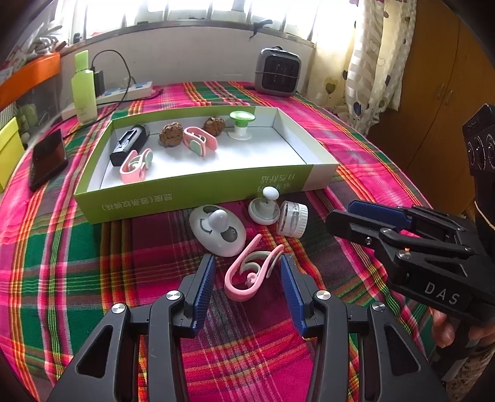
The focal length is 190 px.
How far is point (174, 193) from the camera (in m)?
0.134
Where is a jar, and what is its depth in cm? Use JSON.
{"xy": [292, 220], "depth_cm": 13.6}
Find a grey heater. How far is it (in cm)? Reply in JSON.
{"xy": [278, 73], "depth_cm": 38.9}
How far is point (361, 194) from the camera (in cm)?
21.0
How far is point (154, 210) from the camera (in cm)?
13.9
